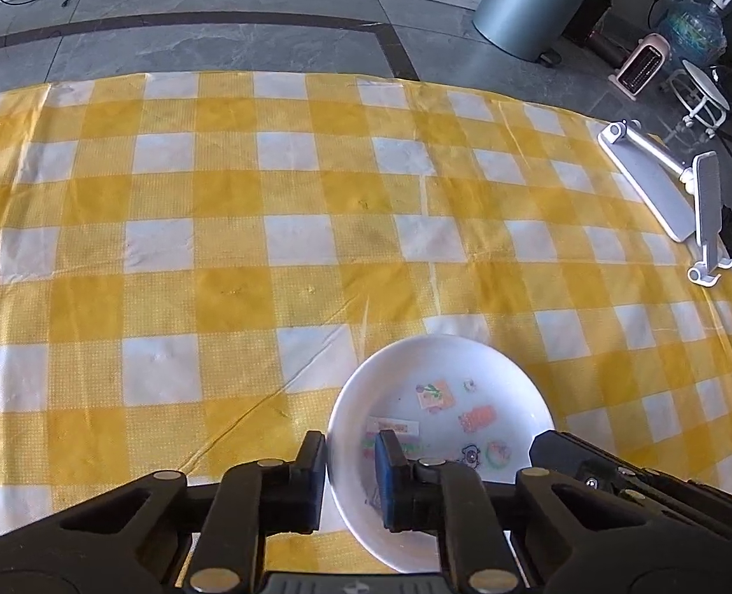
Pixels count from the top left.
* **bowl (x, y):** (440, 414)
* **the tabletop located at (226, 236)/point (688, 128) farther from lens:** point (688, 128)
